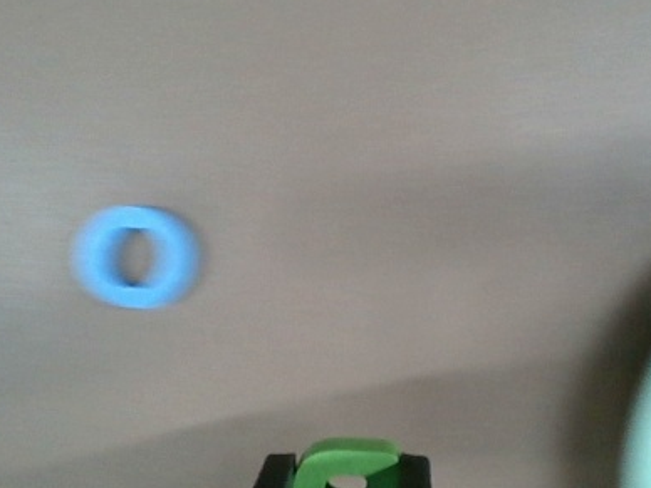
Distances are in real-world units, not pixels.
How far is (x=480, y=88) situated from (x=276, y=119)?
0.068 meters

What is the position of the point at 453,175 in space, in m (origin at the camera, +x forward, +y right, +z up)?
(0.214, 0.043, 0.023)

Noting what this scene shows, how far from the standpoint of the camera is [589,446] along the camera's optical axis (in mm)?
218

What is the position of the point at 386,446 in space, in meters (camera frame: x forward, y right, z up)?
(0.146, 0.014, -0.046)

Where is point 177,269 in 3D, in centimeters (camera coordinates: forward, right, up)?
(20.7, -4.6, -0.8)

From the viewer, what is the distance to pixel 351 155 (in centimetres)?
21.3

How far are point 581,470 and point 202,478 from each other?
0.429 ft

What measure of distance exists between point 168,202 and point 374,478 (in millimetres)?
114

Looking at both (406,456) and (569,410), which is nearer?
(406,456)

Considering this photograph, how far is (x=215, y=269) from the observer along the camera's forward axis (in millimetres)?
215

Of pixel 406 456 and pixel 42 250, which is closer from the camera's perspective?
pixel 406 456

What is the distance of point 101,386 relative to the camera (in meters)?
0.216

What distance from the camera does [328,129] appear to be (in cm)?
21.3

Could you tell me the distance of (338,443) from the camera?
0.150m

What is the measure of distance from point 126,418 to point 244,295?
5.6 centimetres

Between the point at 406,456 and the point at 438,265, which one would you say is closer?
the point at 406,456

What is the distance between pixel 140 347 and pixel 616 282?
6.35 inches

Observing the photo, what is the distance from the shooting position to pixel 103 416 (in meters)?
0.217

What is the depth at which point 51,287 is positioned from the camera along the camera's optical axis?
215 mm

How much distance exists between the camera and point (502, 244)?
21.5cm

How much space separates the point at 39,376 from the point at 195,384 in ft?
0.162
